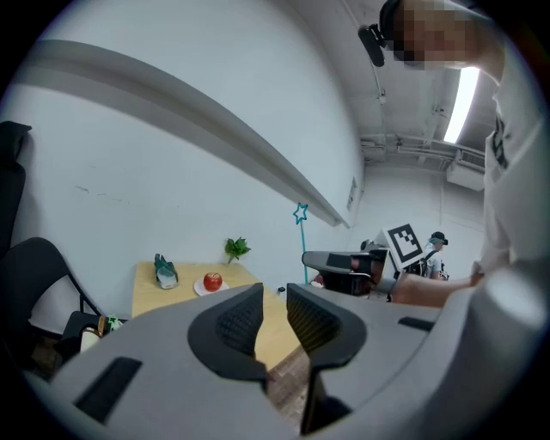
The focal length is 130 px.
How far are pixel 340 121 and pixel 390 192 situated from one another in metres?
1.940

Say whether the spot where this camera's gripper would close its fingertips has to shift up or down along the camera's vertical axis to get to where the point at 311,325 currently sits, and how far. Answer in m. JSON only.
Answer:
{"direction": "down", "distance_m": 0.022}

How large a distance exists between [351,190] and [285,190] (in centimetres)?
151.4

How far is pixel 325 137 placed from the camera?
1057 millimetres

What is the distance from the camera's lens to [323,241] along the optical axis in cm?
194.5

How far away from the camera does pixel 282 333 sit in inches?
15.37

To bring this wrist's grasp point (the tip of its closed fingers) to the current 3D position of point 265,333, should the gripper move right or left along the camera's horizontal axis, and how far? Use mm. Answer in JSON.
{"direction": "left", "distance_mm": 44}

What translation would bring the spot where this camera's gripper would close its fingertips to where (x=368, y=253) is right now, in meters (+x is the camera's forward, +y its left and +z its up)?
(0.057, -0.131, 0.003)

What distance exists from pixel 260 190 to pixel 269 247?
0.481 meters

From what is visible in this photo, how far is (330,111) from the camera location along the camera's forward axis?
3.450 feet

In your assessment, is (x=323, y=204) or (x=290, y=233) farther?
(x=323, y=204)

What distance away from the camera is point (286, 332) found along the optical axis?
39.8 cm

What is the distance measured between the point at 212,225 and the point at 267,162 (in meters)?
0.548

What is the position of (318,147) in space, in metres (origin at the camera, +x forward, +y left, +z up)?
(1.001, -0.371, 0.628)

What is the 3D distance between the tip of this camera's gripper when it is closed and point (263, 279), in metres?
1.129

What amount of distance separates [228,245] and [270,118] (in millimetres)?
788

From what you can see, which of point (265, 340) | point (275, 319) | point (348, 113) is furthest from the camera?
point (348, 113)

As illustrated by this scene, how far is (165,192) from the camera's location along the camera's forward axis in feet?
1.594

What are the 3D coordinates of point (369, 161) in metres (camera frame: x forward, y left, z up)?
(2.511, -2.204, 1.371)

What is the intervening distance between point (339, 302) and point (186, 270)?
72.2 cm

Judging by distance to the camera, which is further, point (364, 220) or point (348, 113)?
point (364, 220)

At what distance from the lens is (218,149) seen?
60.9 cm

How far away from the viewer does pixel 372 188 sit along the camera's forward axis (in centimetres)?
242.7

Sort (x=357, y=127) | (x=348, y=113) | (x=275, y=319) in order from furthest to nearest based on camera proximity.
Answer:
(x=357, y=127) → (x=348, y=113) → (x=275, y=319)

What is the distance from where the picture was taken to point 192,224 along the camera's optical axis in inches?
23.97

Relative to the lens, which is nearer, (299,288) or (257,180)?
(299,288)

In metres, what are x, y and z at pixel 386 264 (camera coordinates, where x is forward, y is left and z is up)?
(0.141, -0.152, -0.061)
